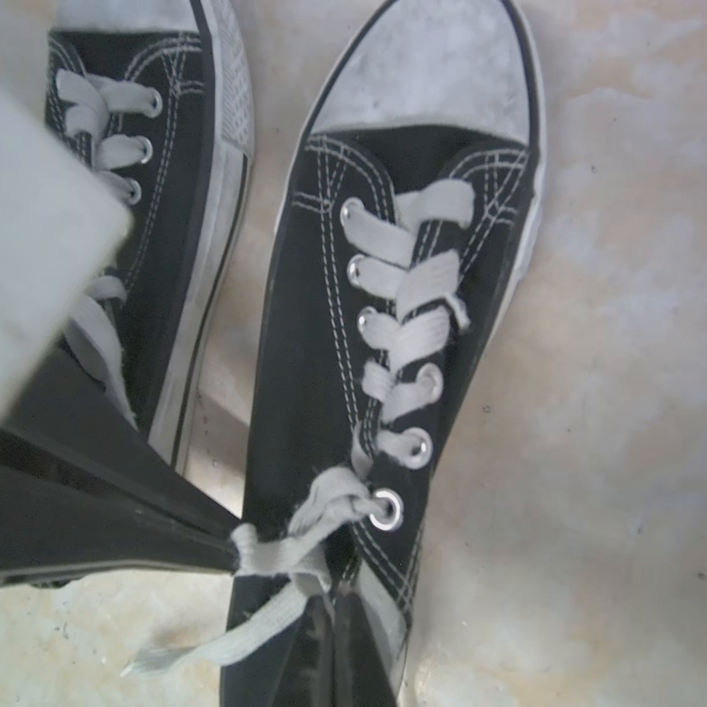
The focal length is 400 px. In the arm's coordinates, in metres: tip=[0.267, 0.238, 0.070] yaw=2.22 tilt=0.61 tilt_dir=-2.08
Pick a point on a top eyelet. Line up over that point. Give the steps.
Top eyelet: pixel (386, 508)
Where the gripper would land: (350, 572)
Gap right in the picture ≈ 0.010 m
Gap up in the picture ≈ 0.018 m
Picture right, in the arm's axes = (cos(yaw), sin(yaw)) = (cos(2.22), sin(2.22)) = (-0.605, 0.797)
Picture up, in the arm's axes = (-sin(yaw), cos(yaw)) = (-0.797, -0.605)
Move = gap right × picture right + gap up × picture up = 0.010 × (-0.605, 0.797) + 0.018 × (-0.797, -0.605) = (-0.020, -0.003) m
New position = tip + move = (0.267, 0.238) + (-0.020, -0.003) = (0.247, 0.235) m
Distance to move = √((-0.020)² + (-0.003)²) = 0.02022 m
Lined up to begin with (within 0.02 m)? 0.02022 ≥ 0.02, so no
